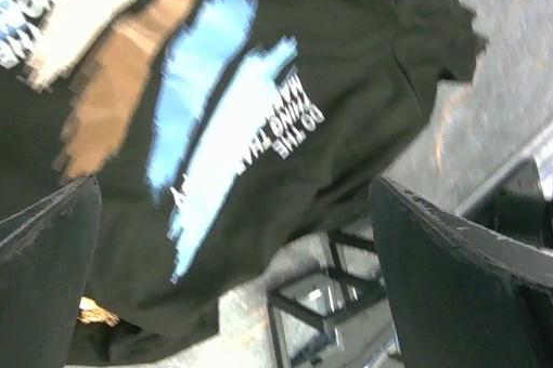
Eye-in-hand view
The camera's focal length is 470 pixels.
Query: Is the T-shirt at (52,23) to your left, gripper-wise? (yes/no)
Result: yes
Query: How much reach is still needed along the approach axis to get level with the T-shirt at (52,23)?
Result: approximately 156 millimeters
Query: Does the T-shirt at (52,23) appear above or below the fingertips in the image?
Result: above
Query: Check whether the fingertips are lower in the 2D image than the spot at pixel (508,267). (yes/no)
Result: no
